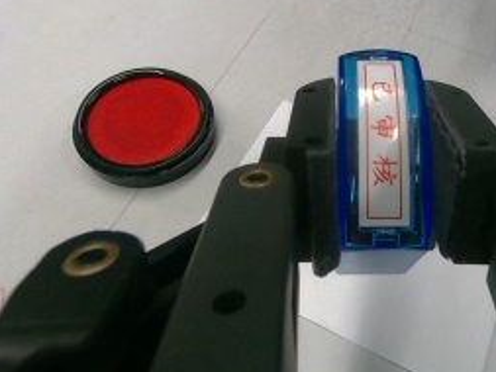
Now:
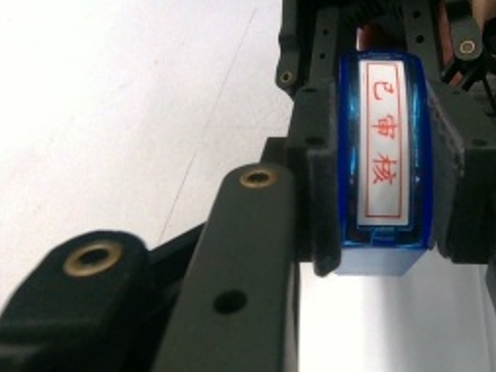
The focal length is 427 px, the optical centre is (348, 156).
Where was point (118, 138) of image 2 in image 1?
out of view
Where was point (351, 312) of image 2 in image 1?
hidden
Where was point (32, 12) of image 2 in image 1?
out of view
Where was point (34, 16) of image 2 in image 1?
out of view
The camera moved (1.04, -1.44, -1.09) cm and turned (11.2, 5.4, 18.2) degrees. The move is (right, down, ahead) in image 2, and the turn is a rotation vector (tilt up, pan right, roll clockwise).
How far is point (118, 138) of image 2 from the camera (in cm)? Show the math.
Same point in image 1: out of view, so can't triangulate
Depth by eye ≈ 31.5 cm
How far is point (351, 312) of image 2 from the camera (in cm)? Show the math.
Same point in image 1: hidden, so can't triangulate
Depth by eye ≈ 22.3 cm
